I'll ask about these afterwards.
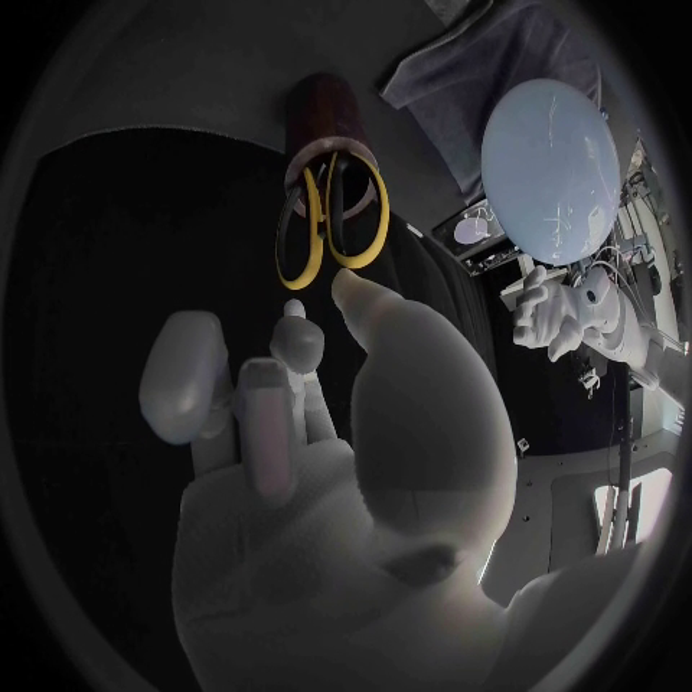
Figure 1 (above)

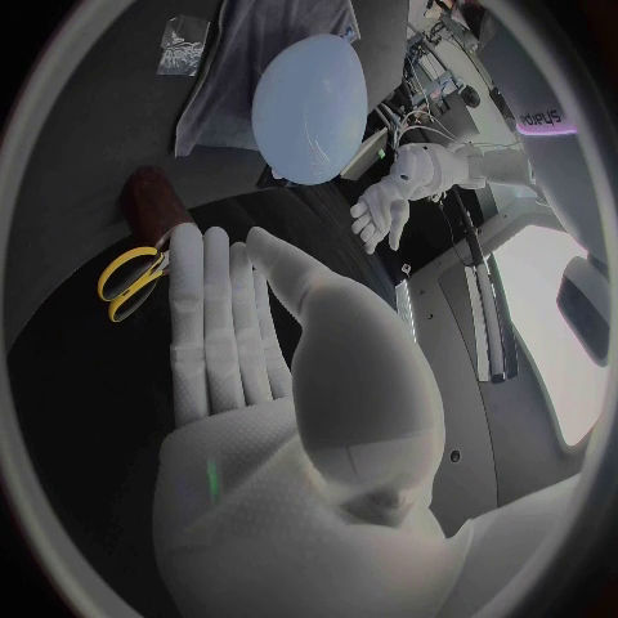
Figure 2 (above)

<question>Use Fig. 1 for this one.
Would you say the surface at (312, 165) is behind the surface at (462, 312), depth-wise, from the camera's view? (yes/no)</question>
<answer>No</answer>
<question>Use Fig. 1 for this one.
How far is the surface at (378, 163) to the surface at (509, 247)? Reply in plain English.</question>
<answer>The distance is about 18.9 inches.</answer>
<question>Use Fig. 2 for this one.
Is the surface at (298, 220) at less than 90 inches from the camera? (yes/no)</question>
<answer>Yes</answer>
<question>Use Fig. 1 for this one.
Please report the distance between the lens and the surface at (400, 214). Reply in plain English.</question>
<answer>Roughly 13.8 inches from the viewpoint.</answer>
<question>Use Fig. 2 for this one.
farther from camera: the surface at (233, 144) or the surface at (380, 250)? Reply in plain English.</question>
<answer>It's the surface at (380, 250).</answer>
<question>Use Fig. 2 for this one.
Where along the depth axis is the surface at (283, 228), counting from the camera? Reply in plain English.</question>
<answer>The camera is 42.1 inches from the surface at (283, 228).</answer>
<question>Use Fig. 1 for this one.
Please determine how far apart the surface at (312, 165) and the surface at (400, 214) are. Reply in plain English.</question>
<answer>Close to 11.2 inches.</answer>
